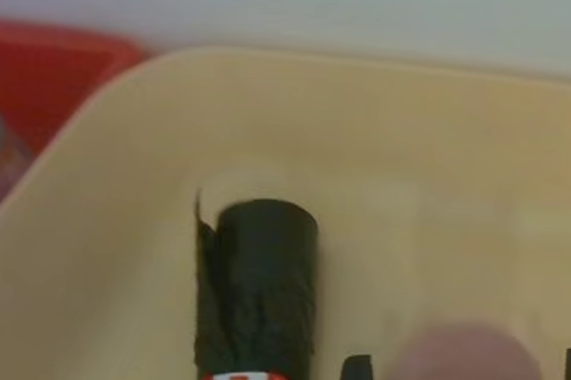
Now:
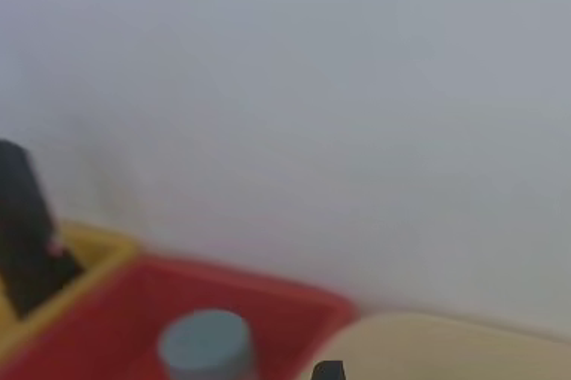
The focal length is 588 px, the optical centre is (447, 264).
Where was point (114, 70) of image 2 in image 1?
out of view
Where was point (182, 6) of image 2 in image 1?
out of view
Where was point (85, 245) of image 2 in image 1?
out of view
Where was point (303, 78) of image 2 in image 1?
out of view
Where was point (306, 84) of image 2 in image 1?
out of view
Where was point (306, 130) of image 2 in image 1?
out of view
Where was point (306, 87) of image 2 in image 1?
out of view
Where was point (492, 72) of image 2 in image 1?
out of view
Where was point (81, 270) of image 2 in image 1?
out of view
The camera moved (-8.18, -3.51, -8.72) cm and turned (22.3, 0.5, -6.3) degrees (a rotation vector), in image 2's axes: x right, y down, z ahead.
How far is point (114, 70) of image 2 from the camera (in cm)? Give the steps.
In image 1: out of view, so can't triangulate
Depth by eye ≈ 38.7 cm
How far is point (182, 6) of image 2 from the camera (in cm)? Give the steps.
In image 1: out of view, so can't triangulate
Depth by eye ≈ 33.6 cm
